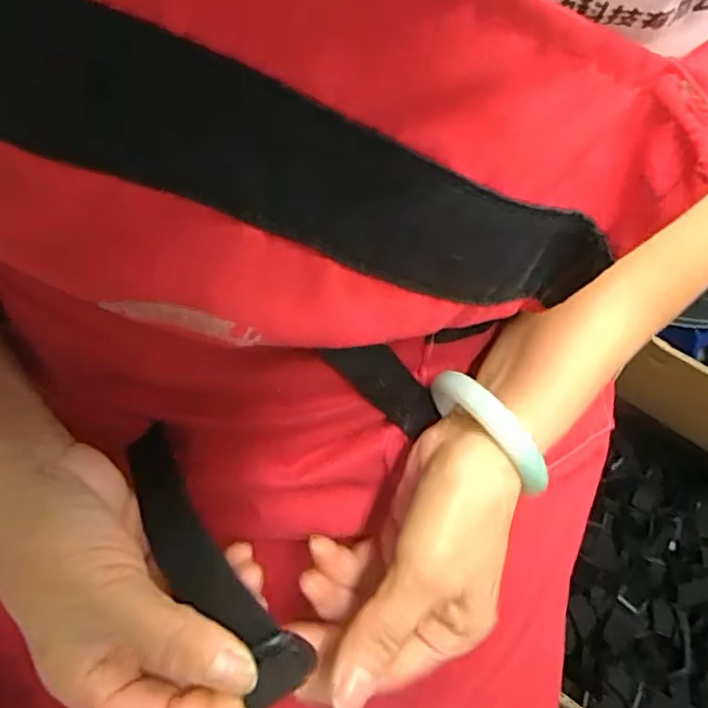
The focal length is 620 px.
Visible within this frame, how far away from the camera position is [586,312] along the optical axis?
0.28 meters

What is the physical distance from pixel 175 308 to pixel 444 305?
0.306 feet

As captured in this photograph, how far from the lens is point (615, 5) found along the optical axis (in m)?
0.15

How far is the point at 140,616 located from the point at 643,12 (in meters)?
0.24

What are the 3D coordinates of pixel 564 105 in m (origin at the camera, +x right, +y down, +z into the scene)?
(0.060, -0.071, 0.174)

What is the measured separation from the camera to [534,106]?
0.17m

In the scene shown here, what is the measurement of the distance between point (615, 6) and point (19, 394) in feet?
0.86

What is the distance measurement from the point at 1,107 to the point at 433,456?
20.2 cm

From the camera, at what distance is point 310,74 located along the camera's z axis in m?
0.17

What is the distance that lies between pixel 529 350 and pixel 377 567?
130 millimetres

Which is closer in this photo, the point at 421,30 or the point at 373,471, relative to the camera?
the point at 421,30

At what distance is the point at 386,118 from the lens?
0.574 ft

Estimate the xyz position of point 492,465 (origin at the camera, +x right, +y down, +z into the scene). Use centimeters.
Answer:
(5.8, 4.7, 25.9)

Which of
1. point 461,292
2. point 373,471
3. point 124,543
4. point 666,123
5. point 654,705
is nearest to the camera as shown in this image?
point 666,123

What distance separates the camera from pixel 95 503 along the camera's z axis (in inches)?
9.47

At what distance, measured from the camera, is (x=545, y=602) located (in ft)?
1.21

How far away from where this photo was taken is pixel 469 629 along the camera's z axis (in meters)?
0.26

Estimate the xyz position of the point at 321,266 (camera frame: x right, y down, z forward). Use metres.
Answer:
(-0.011, -0.029, 0.205)

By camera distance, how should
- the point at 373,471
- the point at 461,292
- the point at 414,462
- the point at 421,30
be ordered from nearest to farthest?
the point at 421,30
the point at 461,292
the point at 414,462
the point at 373,471

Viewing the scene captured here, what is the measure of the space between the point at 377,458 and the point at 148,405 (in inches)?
4.73

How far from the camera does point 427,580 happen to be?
0.811 feet

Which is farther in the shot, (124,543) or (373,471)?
(373,471)

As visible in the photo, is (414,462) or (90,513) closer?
(90,513)
